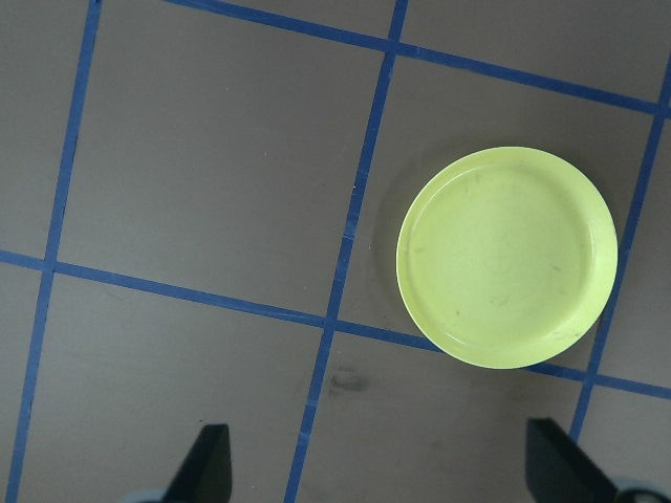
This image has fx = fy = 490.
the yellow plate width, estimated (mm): 184
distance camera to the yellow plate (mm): 413
